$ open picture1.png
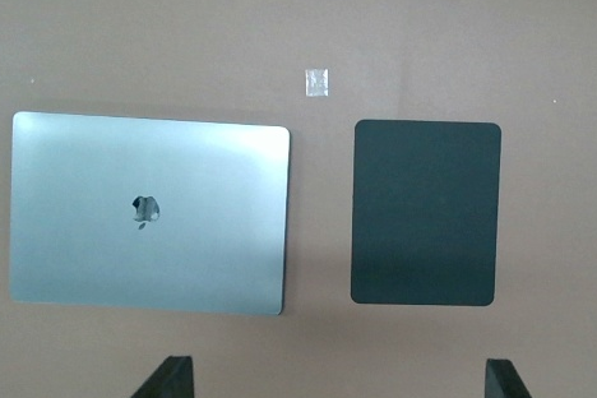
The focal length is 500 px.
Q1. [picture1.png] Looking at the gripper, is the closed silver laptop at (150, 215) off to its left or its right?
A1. left

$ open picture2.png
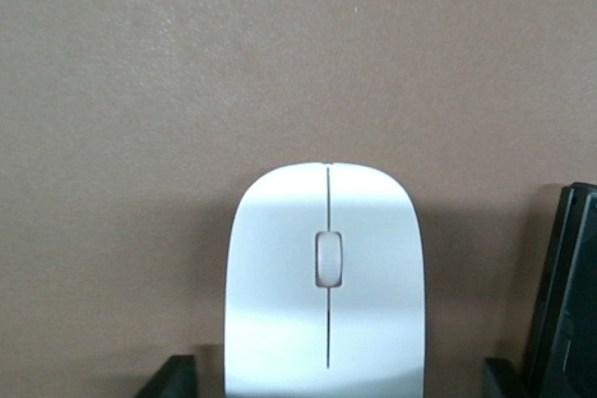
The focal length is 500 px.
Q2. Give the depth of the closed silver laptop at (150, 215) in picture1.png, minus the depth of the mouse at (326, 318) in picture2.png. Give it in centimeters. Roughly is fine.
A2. 40

